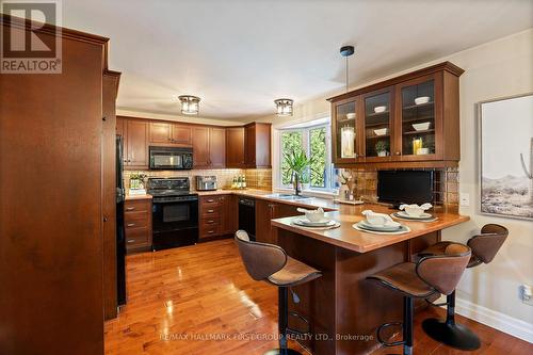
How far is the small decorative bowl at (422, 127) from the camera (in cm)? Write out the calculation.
Edge pixels: (412, 126), (430, 123)
True size ≈ 17.4 cm
Apparent size = √((430 - 412)² + (126 - 123)²) = 18 px
Focal length ≈ 250 px
Depth = focal length · true size / apparent size = 250 · 17.4 / 18 = 241.7 cm
